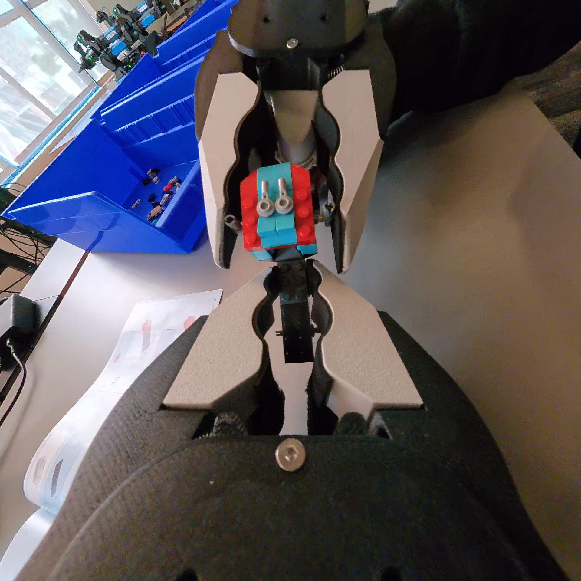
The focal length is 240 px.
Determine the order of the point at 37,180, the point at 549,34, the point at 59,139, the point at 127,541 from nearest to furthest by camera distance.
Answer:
the point at 127,541
the point at 549,34
the point at 37,180
the point at 59,139

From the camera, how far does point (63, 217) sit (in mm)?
278

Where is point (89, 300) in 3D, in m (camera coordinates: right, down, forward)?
(-0.277, 0.014, 0.335)

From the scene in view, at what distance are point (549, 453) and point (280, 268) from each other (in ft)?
0.467

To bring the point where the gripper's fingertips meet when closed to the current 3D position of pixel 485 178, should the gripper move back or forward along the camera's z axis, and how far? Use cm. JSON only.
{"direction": "forward", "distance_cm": 2.4}

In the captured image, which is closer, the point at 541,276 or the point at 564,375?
the point at 564,375

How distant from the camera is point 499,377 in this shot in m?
0.122

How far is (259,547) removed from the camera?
0.129 ft

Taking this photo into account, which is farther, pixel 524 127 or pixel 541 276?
pixel 524 127

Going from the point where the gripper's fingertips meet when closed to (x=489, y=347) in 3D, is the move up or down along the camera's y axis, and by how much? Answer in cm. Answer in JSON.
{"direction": "down", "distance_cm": 4.6}

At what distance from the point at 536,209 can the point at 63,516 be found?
0.791 ft

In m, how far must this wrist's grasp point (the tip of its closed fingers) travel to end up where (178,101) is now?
0.328

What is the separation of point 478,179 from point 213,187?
0.618 ft

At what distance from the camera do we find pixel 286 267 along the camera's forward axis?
0.411 ft

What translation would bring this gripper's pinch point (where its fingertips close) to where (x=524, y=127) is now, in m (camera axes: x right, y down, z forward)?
(0.176, -0.106, 0.031)

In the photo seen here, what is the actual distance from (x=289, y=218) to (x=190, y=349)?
64mm

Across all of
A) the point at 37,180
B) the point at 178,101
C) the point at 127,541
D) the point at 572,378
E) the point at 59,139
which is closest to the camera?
the point at 127,541

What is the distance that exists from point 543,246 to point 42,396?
18.35 inches

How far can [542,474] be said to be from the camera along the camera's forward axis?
0.101 metres

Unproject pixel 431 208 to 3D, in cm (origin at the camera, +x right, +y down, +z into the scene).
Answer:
(10.6, -6.2, 18.4)

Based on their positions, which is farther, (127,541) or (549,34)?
(549,34)

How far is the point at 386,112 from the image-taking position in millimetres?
113

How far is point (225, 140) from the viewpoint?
4.59 inches

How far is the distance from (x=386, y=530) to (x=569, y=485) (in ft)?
0.382

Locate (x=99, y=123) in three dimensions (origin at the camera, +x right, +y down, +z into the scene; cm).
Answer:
(-32.2, -28.0, 41.0)

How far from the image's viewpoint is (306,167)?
157 mm

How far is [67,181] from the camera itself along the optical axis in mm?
384
